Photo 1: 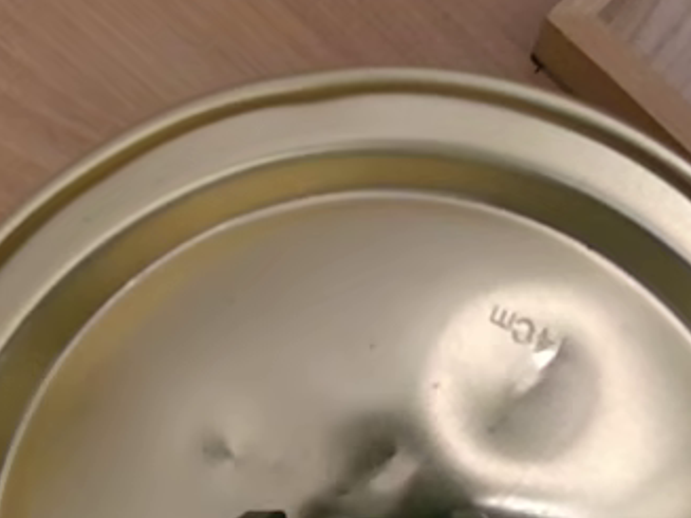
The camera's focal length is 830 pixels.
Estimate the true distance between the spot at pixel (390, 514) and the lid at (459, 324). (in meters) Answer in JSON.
{"estimate_m": 0.033}
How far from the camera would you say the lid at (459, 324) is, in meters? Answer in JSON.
{"estimate_m": 0.134}
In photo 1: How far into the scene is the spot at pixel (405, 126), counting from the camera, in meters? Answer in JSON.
{"estimate_m": 0.134}
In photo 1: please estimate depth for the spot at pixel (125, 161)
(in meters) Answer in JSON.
{"estimate_m": 0.139}
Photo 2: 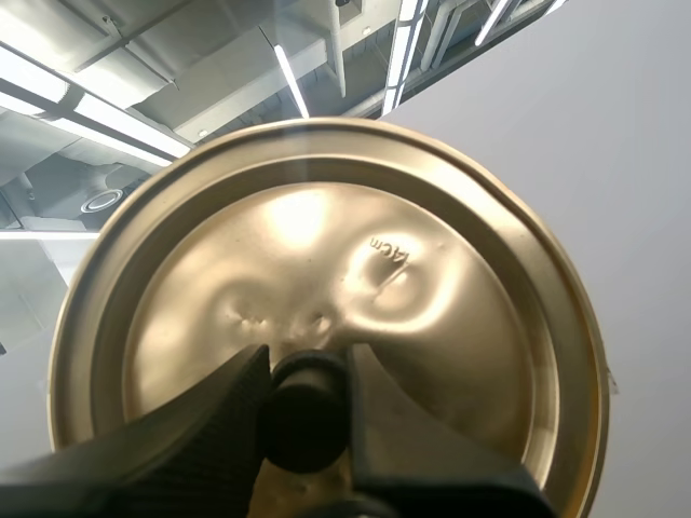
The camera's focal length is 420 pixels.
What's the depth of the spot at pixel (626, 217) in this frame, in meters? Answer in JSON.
{"estimate_m": 0.396}
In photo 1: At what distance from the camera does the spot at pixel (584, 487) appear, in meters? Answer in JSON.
{"estimate_m": 0.128}
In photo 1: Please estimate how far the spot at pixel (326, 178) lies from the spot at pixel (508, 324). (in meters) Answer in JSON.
{"estimate_m": 0.038}
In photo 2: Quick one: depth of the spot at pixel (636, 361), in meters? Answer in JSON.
{"estimate_m": 0.379}
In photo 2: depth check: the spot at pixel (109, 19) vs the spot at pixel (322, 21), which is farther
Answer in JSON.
{"estimate": "spot at pixel (322, 21)"}
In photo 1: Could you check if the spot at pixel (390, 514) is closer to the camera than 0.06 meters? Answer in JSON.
{"estimate": false}
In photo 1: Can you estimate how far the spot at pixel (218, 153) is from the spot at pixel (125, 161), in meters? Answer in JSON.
{"estimate_m": 0.015}
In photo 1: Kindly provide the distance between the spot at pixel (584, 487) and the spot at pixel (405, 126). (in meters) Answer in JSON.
{"estimate_m": 0.065}
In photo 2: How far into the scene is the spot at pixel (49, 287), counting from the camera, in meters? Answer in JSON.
{"estimate_m": 2.999}
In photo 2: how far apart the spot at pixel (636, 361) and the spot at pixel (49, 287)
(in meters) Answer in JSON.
{"estimate_m": 3.591}
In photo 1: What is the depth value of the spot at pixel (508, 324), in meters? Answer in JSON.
{"estimate_m": 0.132}
